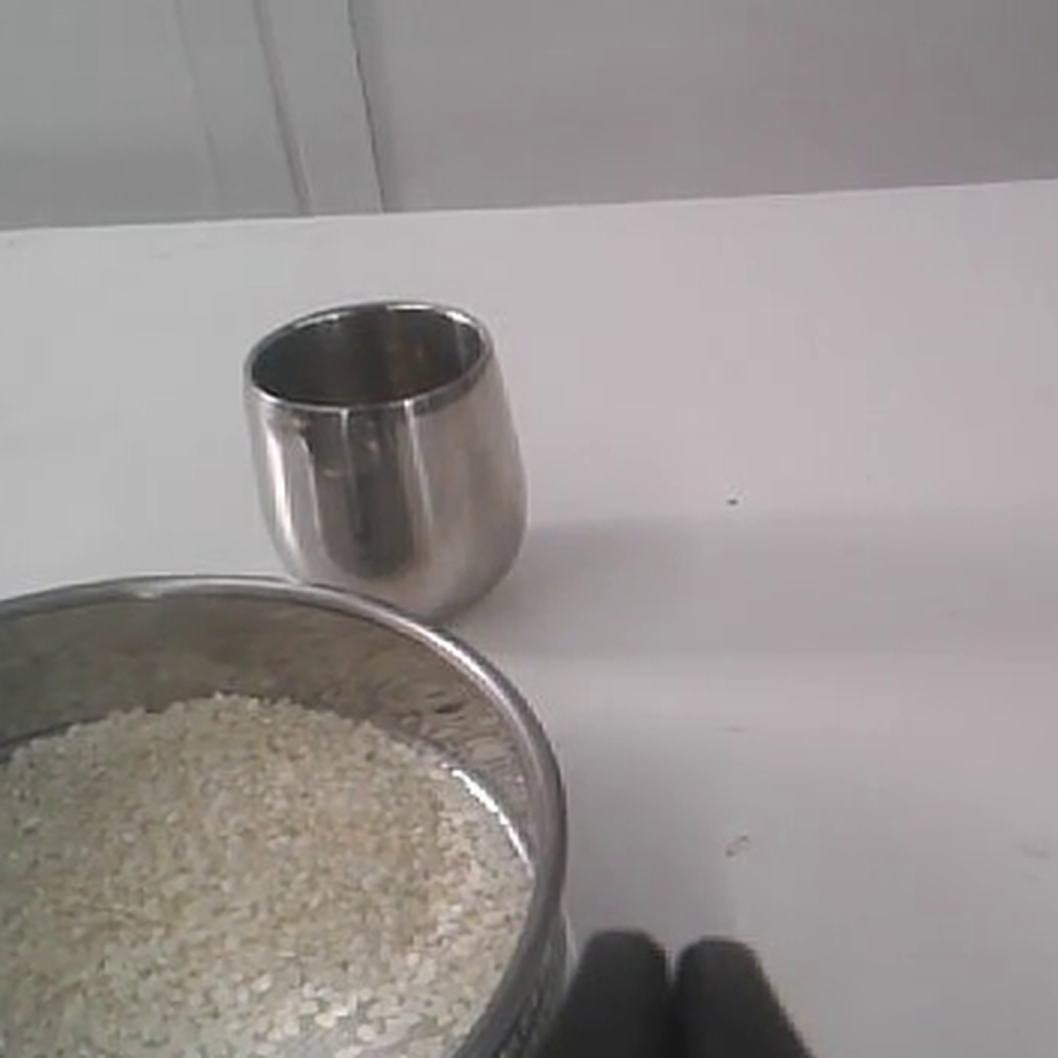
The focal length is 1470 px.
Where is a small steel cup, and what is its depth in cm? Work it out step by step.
Location: (358, 508)
Opposite edges: (263, 484), (514, 441)
Size in the image = √((514 − 263)² + (484 − 441)²) = 255 px
Real size ≈ 7.0 cm
Distance from the camera = focal length × real size / size in the image = 1470 × 7.0 / 255 = 40.4 cm
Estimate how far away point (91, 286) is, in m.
0.665
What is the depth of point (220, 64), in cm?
109.2
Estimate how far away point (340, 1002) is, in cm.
31.4
